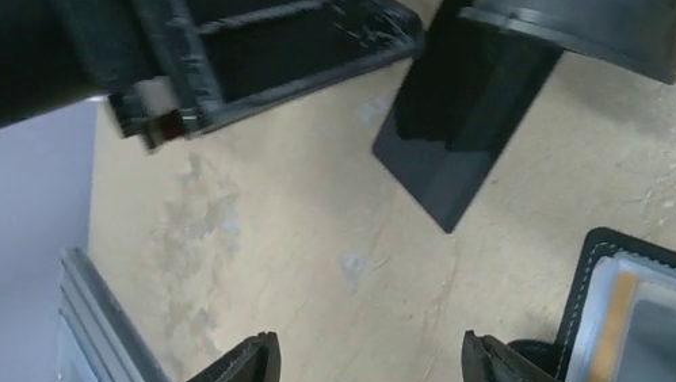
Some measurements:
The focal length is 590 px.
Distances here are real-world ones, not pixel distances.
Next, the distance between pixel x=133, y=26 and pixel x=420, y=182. 11.5 cm
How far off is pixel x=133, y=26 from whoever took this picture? 16.0 cm
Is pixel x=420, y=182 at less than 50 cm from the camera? Yes
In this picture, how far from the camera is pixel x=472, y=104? 20.6 cm
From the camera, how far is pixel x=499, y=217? 19.8 cm
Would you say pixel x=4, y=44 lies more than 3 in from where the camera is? Yes
